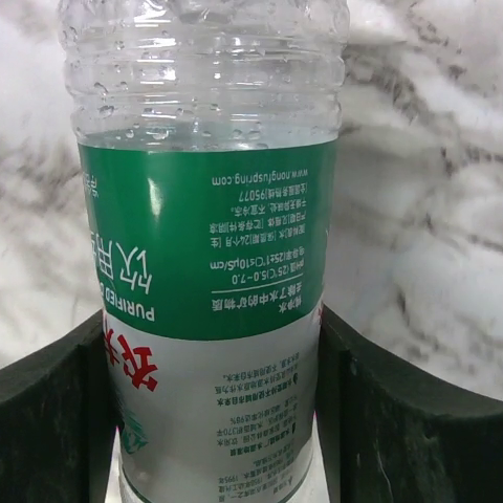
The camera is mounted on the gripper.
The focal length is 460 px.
gripper opening for the green label located at (210, 219) (millimetres):
47
the bottle located at (204, 78)–the green label located at (210, 219) distance (millimetres):
23
distance camera to the green label located at (210, 219) (millimetres):
78
